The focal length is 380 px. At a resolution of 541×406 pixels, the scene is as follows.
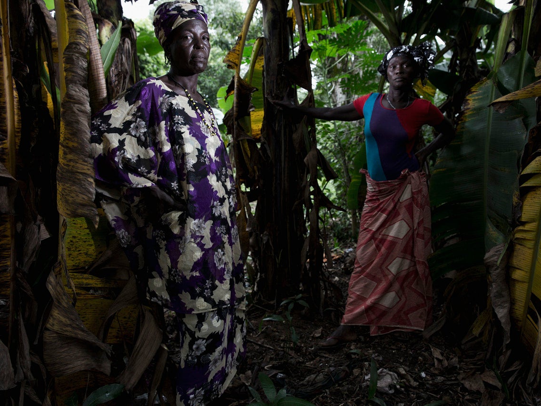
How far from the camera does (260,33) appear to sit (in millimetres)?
8099

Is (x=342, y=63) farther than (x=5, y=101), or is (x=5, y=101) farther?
(x=342, y=63)

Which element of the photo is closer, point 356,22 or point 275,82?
point 275,82

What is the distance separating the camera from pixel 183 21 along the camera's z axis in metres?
1.51

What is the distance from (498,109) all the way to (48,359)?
1.81 meters

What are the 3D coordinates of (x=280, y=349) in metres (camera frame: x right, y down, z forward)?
(0.06, 0.87, 2.26)

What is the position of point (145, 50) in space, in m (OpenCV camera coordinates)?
(-0.91, -1.12, 2.82)

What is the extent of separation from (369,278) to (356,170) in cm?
96

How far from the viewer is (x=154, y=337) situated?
1443 millimetres

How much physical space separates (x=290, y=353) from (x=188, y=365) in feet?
2.72

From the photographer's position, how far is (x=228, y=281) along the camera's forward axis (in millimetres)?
1624

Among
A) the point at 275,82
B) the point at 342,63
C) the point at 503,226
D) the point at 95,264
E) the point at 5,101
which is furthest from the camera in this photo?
the point at 342,63

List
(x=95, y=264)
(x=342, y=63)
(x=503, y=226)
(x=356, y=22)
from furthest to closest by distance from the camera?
(x=342, y=63)
(x=356, y=22)
(x=503, y=226)
(x=95, y=264)

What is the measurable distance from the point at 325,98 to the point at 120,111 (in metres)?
5.47

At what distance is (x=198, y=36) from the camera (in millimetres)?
1534

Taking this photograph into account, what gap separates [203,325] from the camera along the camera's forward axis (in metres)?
1.55

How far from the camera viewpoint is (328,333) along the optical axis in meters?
2.47

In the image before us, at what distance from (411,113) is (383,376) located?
1.46m

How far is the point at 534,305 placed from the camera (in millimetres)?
1690

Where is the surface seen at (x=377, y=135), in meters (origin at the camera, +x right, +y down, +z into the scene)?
(0.64, -0.40, 2.27)

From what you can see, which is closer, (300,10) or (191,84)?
(191,84)

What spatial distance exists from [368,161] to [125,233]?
1.55 m

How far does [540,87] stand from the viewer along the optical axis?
1399 millimetres
